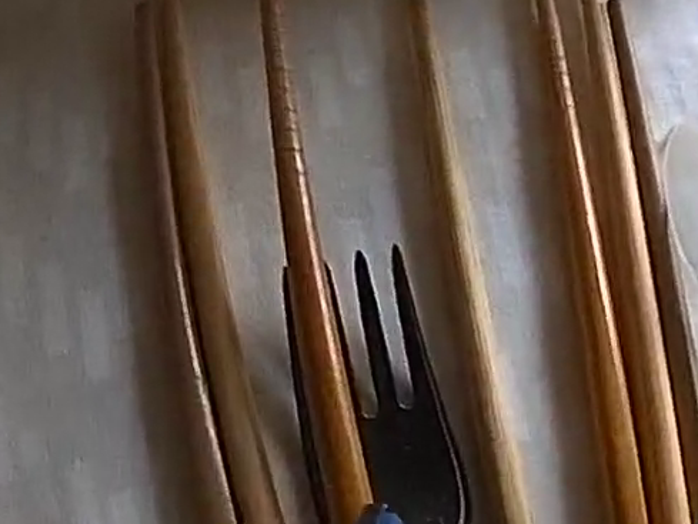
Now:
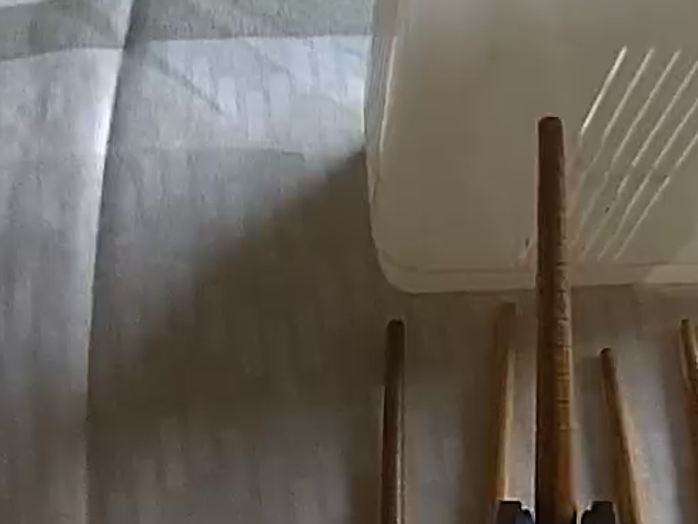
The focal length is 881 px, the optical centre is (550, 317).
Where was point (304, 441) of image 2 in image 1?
[81, 76]
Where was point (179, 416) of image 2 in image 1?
out of view
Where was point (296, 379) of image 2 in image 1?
[80, 11]
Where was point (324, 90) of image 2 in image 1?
out of view
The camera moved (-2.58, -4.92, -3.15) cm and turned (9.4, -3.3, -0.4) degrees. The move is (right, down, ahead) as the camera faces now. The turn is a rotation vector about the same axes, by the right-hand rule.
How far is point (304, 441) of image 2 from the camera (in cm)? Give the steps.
Match in image 1: (81, 76)
Lens distortion: too large to triangulate
Depth ≈ 18.8 cm
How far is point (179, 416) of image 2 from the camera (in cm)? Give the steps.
Match in image 1: out of view, so can't triangulate
Depth ≈ 18.2 cm
